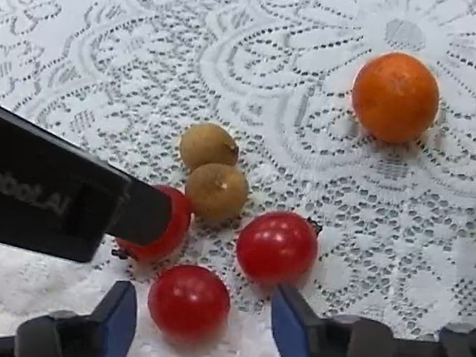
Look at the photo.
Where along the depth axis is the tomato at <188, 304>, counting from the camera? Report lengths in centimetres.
18.7 cm
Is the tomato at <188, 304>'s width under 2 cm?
No
